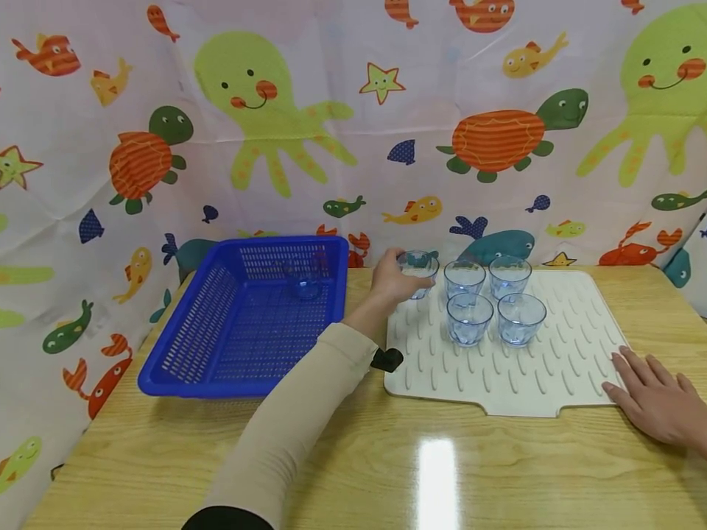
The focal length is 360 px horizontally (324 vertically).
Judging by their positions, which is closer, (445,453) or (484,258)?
(445,453)

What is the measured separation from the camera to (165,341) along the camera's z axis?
545mm

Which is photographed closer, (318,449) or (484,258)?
(318,449)

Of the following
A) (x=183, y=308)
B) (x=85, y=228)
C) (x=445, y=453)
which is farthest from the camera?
(x=183, y=308)

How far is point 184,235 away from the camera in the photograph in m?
0.75

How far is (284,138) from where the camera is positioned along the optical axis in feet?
1.95

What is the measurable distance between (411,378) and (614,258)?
0.50 meters

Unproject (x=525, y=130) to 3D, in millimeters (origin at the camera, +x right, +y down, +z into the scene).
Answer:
(268, -233, 536)

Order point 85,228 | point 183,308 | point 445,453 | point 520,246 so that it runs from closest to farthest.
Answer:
1. point 445,453
2. point 85,228
3. point 183,308
4. point 520,246

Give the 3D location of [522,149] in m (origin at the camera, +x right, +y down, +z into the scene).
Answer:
(0.273, -0.208, 0.556)

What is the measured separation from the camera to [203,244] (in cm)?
77.4

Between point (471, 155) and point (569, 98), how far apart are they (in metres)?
0.16

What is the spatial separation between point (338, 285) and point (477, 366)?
0.27 metres

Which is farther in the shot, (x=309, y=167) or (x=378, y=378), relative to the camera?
(x=309, y=167)

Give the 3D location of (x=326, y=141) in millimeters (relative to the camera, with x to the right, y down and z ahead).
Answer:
(-43, -226, 591)

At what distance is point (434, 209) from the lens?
66.1cm

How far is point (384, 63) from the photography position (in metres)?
0.49

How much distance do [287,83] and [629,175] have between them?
0.57 meters

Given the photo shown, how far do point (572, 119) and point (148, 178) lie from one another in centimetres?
69.2

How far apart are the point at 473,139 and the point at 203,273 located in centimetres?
52.8

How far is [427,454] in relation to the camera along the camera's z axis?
0.47 m

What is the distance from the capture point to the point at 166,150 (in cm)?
63.5

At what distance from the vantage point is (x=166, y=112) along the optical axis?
587mm
